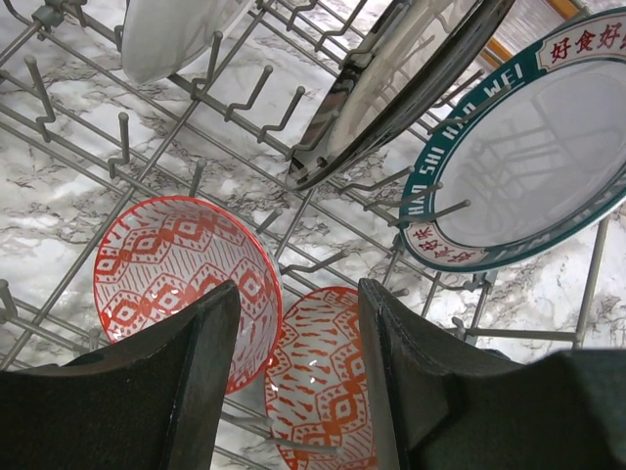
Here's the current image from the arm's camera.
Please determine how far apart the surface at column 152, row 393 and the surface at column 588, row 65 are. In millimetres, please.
around 315 millimetres

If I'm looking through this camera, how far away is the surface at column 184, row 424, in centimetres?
around 8.4 centimetres

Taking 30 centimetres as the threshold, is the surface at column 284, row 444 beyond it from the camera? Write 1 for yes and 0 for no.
0

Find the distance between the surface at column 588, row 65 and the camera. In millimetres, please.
around 253 millimetres

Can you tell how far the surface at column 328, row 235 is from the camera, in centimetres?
around 34.2 centimetres

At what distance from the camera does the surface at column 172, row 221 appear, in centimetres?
around 23.4 centimetres

